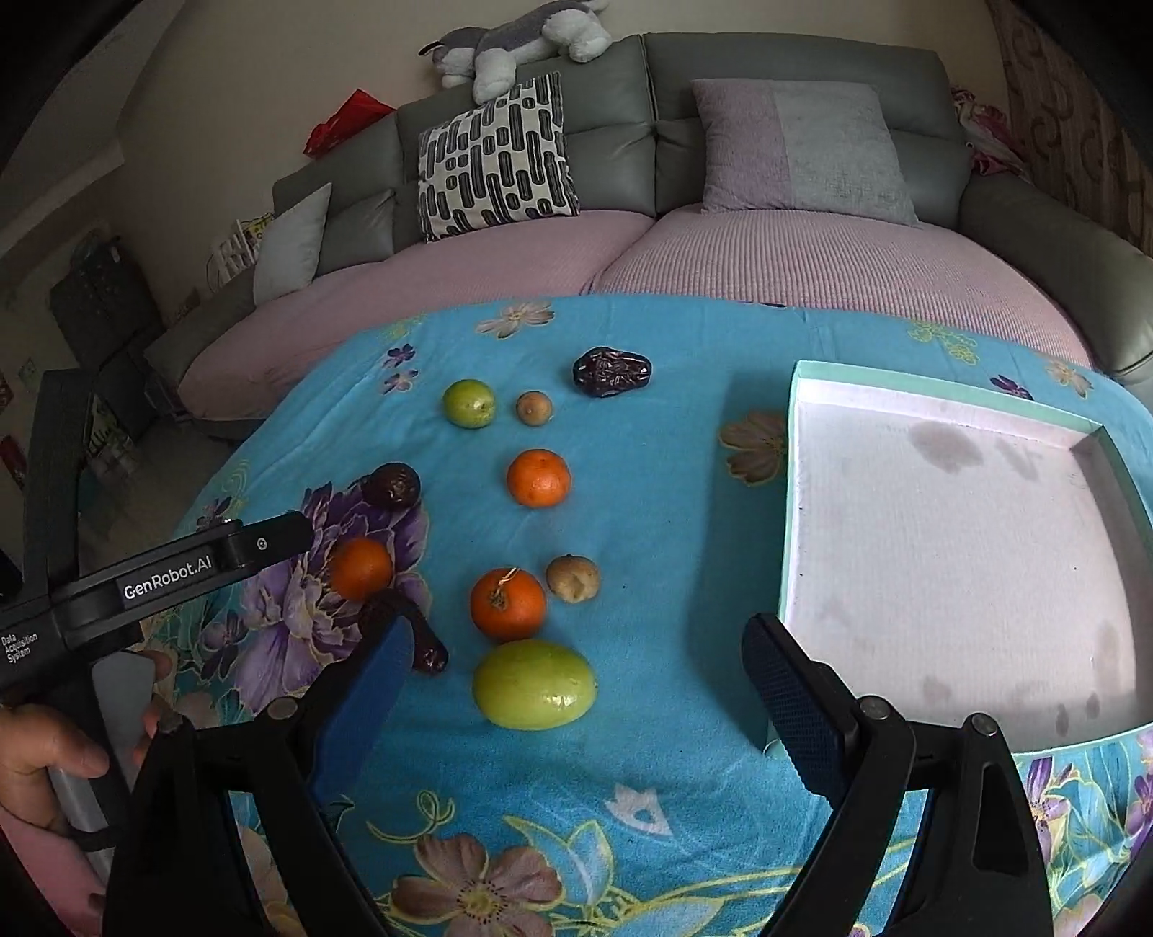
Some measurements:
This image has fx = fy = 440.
Suppose the tangerine near (506, 603) and the dark date were shifted, keeping their distances from the camera, so it looked straight through both. Which would be in front, the dark date or the tangerine near (506, 603)?
The tangerine.
Suppose a depth-based mist overlay is applied to the picture. Which of the dark date or the small brown fruit near (572, 576) would be hidden more by the mist?
The dark date.
Which border of the image, right or left, is farther from the shallow teal-rimmed tray near (796, 505)?
Left.
If the tangerine near (506, 603) and the small green fruit near (470, 405) were towed in a line straight toward the camera, would the tangerine near (506, 603) be in front?
Yes.
